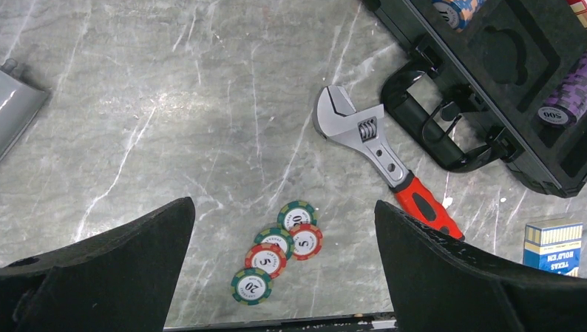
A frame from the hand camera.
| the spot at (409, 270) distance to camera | 10.4 centimetres. |
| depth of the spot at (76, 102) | 25.5 centimetres. |
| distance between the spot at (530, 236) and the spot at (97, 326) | 46.2 centimetres. |
